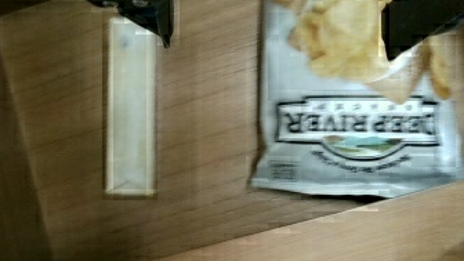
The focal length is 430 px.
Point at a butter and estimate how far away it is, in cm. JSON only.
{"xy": [130, 107], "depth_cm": 27.9}
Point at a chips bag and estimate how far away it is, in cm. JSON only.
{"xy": [361, 107], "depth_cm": 26.0}
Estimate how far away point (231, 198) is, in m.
0.299
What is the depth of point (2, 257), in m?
0.242
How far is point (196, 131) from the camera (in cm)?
30.6
